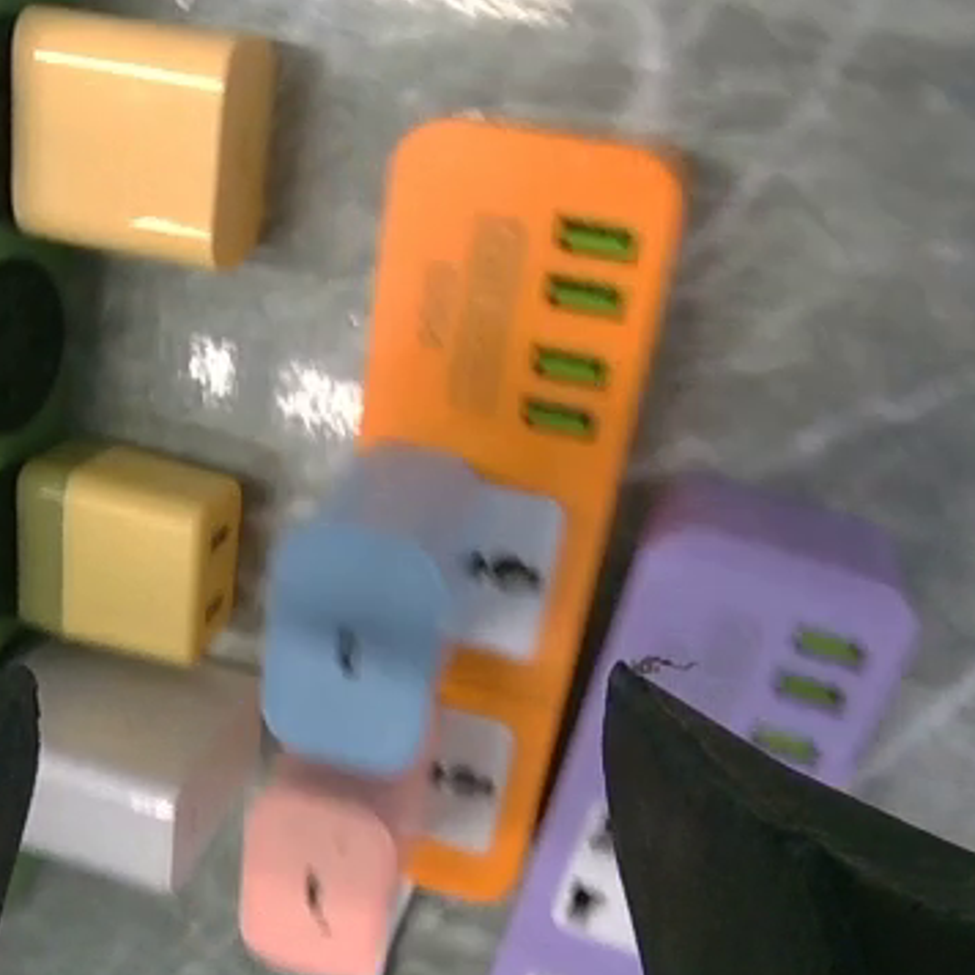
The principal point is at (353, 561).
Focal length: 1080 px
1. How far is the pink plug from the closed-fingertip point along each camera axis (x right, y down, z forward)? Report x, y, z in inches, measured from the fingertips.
(0.0, 1.1, 1.5)
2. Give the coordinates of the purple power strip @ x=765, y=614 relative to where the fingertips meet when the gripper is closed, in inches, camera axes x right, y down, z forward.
(3.1, -0.4, 1.7)
